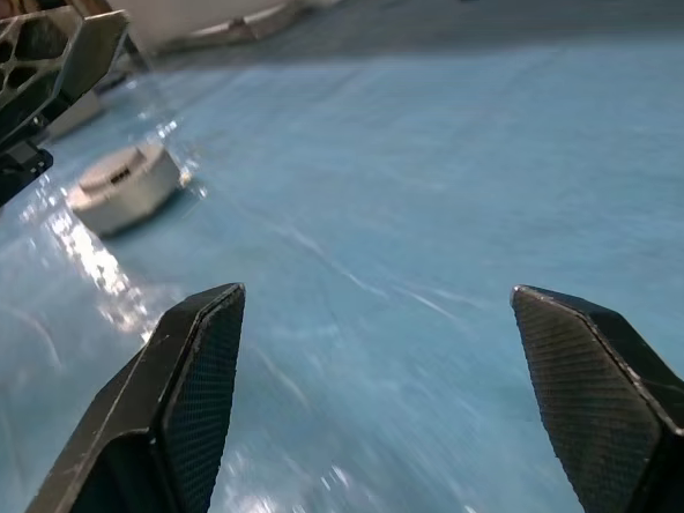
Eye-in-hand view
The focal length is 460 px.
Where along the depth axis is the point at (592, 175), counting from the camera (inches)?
8.5 inches.
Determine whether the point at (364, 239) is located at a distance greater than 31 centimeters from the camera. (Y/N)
N
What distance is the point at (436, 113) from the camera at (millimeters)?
The point at (436, 113) sits about 316 millimeters away.
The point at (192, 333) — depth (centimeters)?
Somewhere near 7.4 centimeters.
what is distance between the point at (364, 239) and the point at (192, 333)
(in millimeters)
Just about 170 millimeters.
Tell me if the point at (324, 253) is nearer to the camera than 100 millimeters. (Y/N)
N
